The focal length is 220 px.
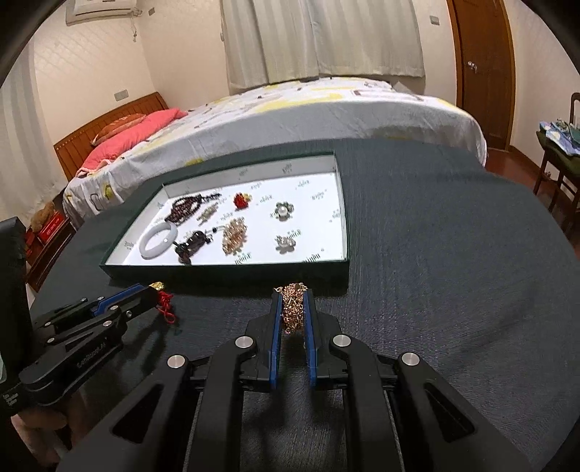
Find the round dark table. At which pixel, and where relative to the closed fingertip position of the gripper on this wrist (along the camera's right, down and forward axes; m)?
[453,254], offset (0.160, -0.025, 0.052)

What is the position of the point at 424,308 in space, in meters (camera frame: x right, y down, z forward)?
(0.107, 0.053, 0.153)

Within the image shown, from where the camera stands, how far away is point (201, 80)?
1577mm

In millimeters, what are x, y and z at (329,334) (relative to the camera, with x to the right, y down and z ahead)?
(15, 36, 83)

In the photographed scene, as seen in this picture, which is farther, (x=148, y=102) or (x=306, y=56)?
(x=148, y=102)

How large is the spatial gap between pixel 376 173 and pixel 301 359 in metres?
0.284

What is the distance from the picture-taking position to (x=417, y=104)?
40.7 centimetres

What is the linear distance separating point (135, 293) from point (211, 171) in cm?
26.2

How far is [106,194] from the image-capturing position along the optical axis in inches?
29.25

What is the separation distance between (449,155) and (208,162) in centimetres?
59.2

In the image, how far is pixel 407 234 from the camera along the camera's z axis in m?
0.213

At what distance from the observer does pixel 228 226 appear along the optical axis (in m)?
0.269

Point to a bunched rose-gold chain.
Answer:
(294,309)

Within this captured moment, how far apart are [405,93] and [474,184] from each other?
536 mm

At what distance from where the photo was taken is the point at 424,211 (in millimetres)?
233

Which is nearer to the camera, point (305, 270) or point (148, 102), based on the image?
point (305, 270)

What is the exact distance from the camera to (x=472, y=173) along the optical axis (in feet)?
0.906

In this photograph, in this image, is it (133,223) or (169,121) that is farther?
(169,121)

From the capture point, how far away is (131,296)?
0.469 feet
